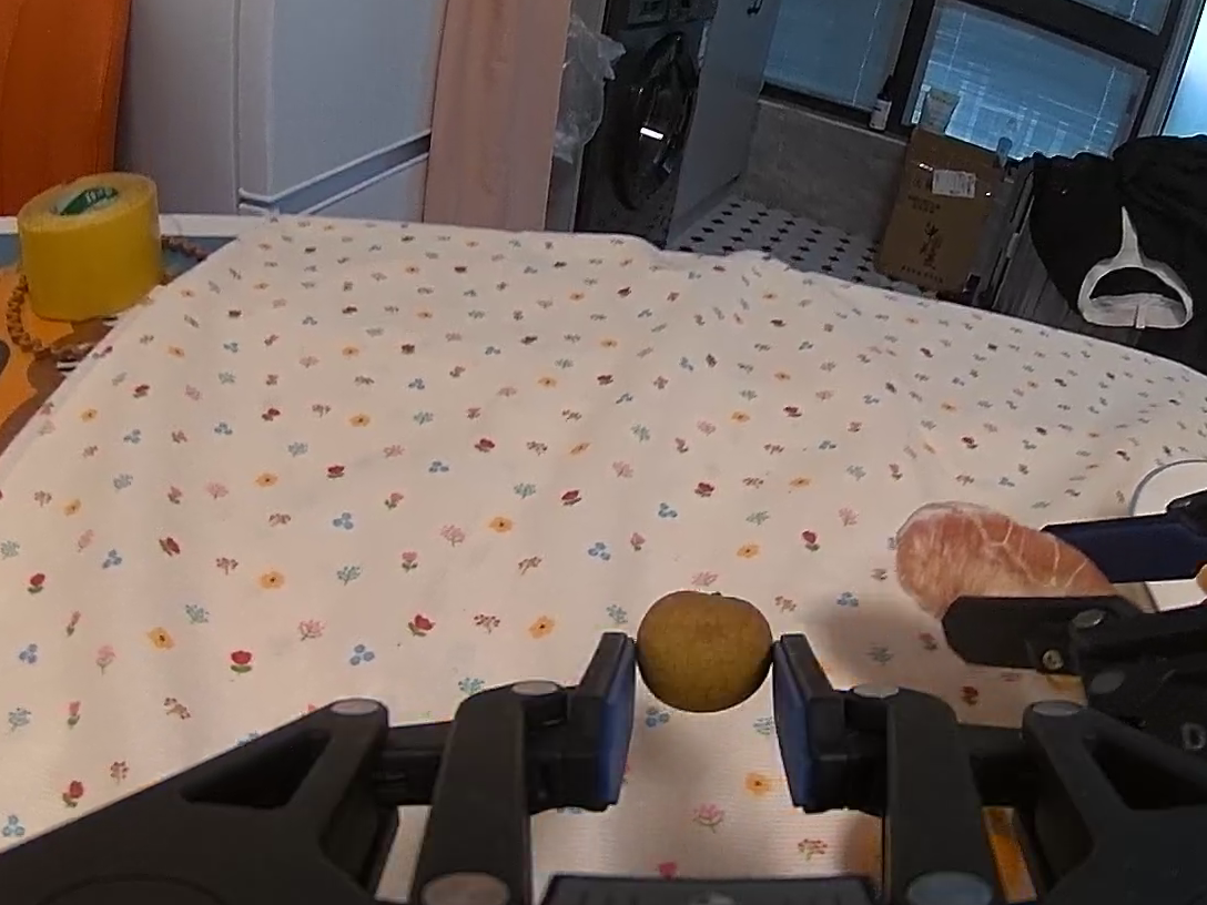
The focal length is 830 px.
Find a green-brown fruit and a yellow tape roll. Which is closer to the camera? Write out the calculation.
Green-brown fruit: at (701, 646), depth ≈ 15.0 cm
Yellow tape roll: at (91, 240), depth ≈ 29.9 cm
Compare the depths: 15.0 < 29.9
Answer: green-brown fruit
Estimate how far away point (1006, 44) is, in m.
2.325
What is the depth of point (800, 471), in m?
0.323
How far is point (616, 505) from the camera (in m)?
0.286
